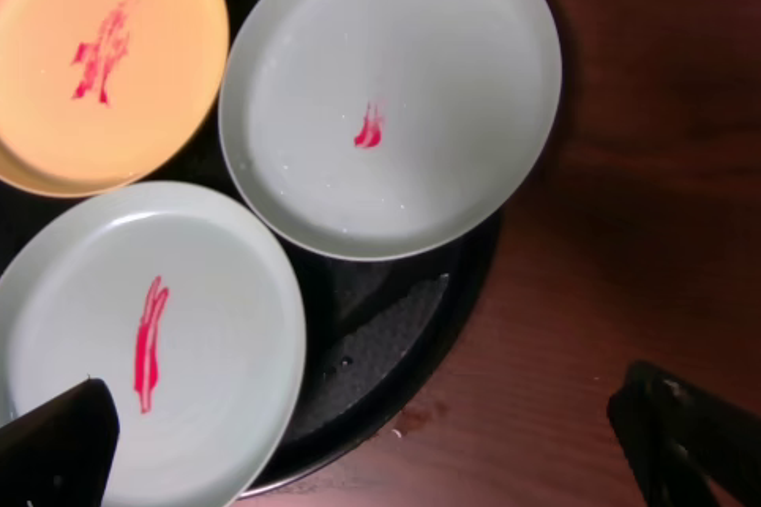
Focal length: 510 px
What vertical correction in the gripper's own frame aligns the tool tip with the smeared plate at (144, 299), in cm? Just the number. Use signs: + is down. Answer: 8
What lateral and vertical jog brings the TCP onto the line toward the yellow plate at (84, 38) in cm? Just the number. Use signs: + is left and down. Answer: 17, -5
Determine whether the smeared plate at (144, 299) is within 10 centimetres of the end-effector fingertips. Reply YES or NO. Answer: NO
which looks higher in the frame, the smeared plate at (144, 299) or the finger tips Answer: the smeared plate at (144, 299)
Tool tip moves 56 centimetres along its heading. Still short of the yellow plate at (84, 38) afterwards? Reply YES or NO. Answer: NO
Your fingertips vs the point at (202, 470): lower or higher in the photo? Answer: higher
